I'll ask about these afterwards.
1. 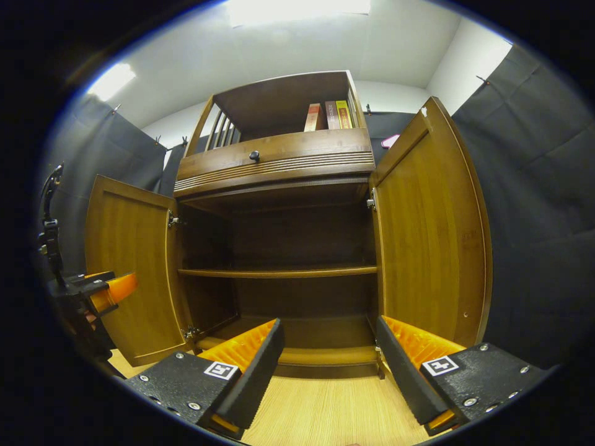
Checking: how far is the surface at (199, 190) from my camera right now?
Approximately 49.3 cm
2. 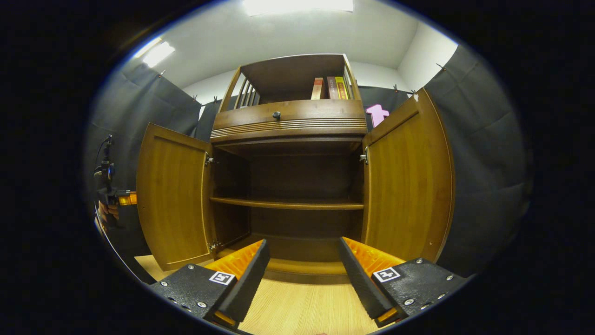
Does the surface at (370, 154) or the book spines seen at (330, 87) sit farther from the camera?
The book spines seen at (330, 87)
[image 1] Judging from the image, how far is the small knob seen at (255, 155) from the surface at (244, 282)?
Approximately 58.8 cm
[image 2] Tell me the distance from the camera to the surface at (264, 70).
Approximately 66.0 cm
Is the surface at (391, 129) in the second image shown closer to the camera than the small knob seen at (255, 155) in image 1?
Yep
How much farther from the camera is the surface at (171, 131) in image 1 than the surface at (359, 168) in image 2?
142.3 cm
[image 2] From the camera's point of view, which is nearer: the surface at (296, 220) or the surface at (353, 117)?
The surface at (353, 117)
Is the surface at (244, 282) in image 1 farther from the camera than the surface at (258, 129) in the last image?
Yep
